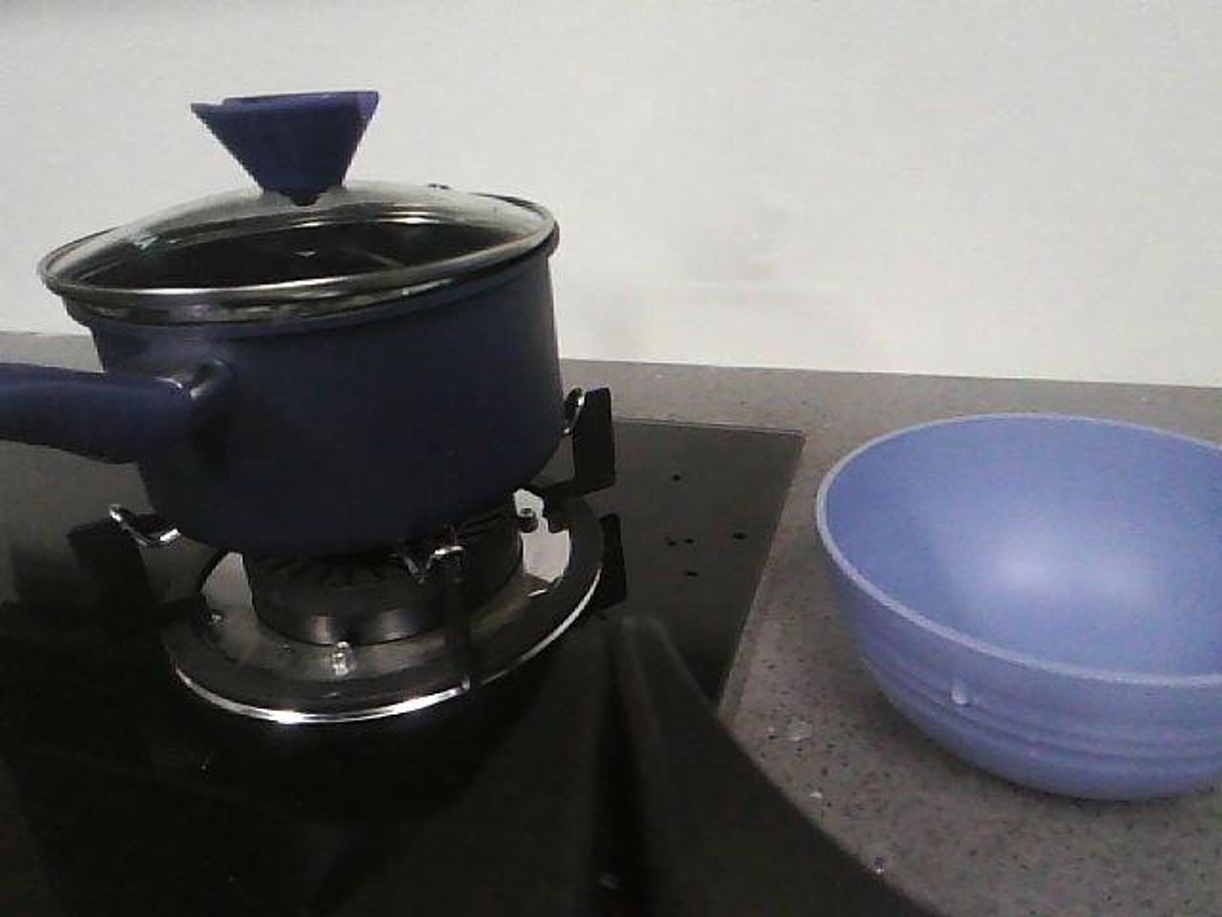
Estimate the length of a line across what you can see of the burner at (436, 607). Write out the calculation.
Physical size ≈ 16.2 cm
Edges: (172, 664), (598, 573)
Size in the image = √((598 - 172)² + (664 - 573)²) = 436 px
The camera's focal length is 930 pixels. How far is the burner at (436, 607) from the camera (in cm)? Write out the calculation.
Depth = focal length × physical size / size in the image = 930 × 16.2 / 436 = 34.6 cm
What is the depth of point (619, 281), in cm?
61.1
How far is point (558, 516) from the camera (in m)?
0.425
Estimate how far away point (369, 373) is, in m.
0.282
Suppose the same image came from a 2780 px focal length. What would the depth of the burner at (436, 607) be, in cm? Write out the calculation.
Depth = focal length × physical size / size in the image = 2780 × 16.2 / 436 = 103.3 cm
